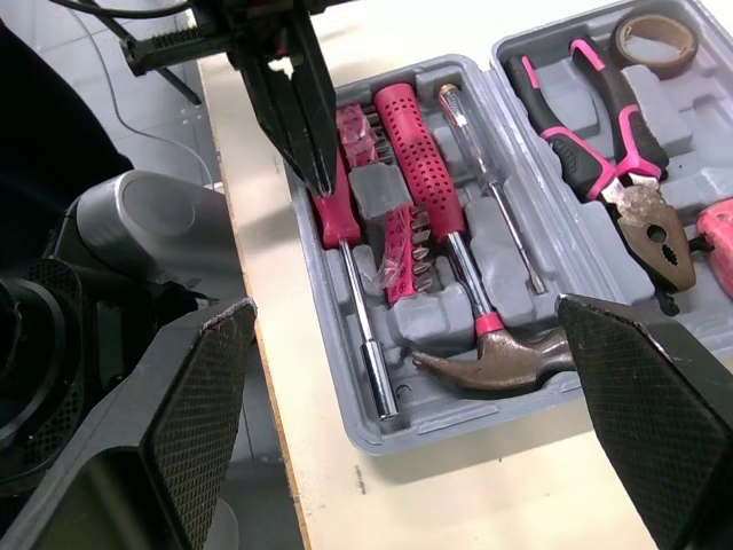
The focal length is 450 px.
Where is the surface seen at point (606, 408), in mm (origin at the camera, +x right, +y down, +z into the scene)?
(45, 25, 84)

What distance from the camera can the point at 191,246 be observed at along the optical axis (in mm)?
363

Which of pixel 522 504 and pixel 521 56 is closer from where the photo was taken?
pixel 522 504

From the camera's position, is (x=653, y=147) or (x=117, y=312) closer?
(x=653, y=147)

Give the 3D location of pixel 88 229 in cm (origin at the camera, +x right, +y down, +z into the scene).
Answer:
(-21.2, -3.5, 33.8)

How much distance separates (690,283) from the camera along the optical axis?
0.632ft

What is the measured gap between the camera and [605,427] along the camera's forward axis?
0.280ft

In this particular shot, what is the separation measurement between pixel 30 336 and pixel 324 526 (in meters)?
0.178

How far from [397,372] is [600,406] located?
0.399ft

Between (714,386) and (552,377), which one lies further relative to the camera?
(552,377)

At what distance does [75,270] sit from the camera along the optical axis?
0.274m

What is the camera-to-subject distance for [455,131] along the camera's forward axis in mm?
248

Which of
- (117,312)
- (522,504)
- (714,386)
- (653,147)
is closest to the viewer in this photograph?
(714,386)

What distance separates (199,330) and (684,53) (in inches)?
11.61

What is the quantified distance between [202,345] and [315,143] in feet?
0.421

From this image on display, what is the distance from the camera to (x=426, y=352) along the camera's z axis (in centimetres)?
20.1

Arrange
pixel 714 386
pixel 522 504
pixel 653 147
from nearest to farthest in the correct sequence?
pixel 714 386 < pixel 522 504 < pixel 653 147

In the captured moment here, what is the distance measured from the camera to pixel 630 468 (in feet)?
0.252

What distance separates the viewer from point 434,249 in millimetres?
224

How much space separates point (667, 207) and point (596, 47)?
0.108m

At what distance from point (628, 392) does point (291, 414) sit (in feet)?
0.537

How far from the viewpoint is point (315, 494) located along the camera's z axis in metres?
0.195

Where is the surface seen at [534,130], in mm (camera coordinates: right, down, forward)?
(91, -79, 241)
